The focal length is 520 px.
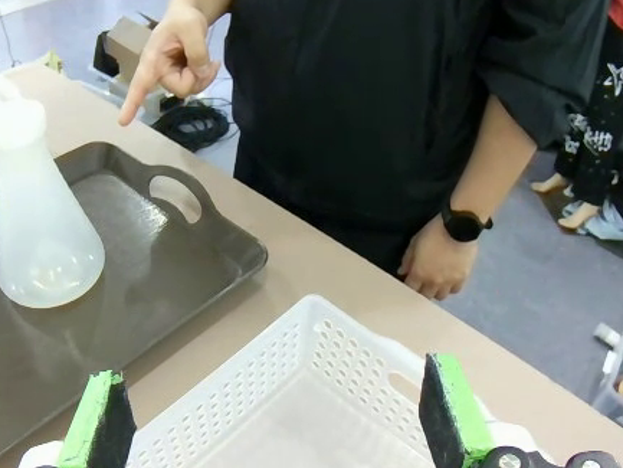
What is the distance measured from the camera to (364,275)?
20.25 inches

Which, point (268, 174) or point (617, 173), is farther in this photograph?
point (617, 173)

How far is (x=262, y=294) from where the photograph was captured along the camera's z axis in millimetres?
480

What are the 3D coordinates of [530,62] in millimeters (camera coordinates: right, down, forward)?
(221, -171, 473)

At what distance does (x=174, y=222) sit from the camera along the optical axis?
533 mm

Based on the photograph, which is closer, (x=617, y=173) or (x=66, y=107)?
(x=66, y=107)

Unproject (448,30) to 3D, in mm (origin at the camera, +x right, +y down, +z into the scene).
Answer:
(139, -202, 484)

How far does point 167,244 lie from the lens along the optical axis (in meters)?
0.509

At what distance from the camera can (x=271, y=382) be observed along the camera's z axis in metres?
0.387

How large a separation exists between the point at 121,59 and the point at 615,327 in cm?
235.0

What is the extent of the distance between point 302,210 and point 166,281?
266 millimetres

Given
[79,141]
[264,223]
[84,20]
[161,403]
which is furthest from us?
[84,20]

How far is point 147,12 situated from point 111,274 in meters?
3.608

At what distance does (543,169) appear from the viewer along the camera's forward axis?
8.100 feet

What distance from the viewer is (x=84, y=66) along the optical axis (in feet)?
8.869

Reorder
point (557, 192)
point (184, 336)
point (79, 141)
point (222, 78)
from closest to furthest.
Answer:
point (184, 336)
point (79, 141)
point (557, 192)
point (222, 78)

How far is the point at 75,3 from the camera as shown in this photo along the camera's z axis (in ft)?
11.882

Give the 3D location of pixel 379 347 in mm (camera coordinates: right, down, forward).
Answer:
(48, 79, 359)

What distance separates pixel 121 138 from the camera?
64.8 cm

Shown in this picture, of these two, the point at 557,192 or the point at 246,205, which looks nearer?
the point at 246,205

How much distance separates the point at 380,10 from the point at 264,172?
11.80 inches

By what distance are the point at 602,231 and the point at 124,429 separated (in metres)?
2.388

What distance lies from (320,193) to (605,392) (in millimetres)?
1256
